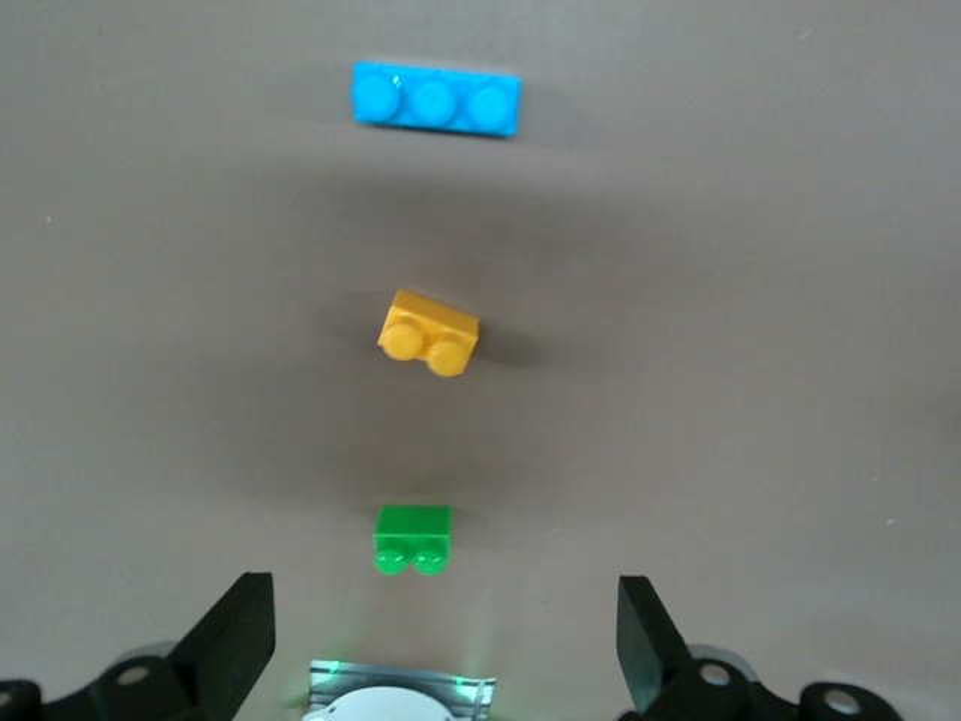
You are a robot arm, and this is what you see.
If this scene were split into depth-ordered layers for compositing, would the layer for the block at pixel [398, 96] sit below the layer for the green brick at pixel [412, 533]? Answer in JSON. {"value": "no"}
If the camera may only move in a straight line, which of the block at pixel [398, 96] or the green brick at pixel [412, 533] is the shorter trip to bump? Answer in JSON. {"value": "the block"}
